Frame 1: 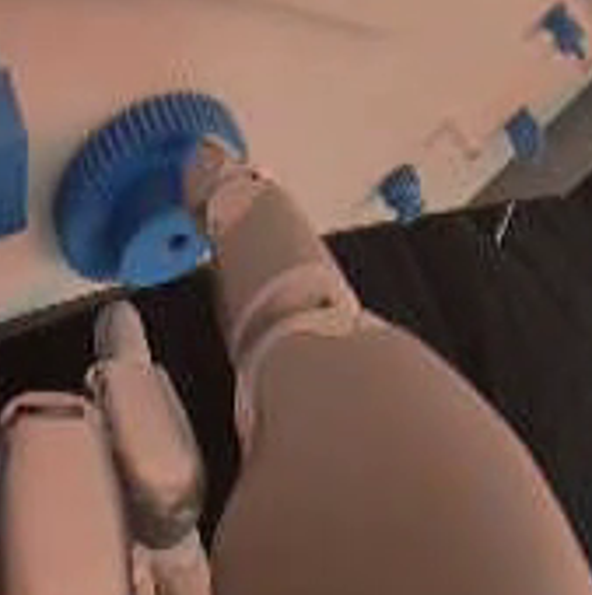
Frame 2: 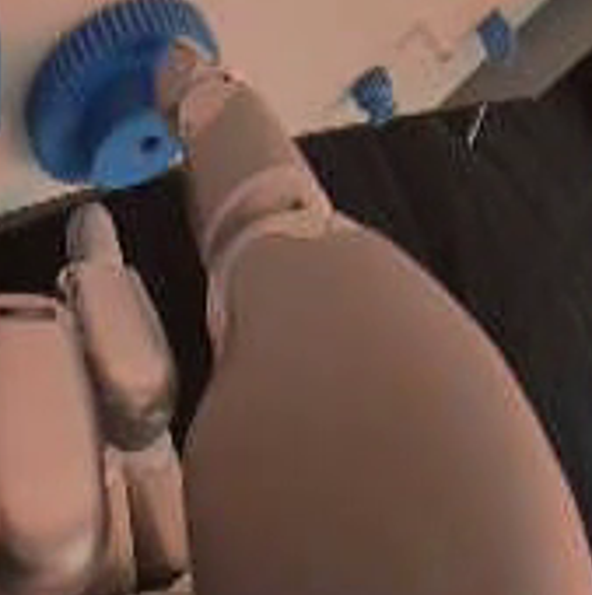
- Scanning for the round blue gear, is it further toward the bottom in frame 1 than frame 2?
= yes
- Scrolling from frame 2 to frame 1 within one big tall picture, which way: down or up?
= up
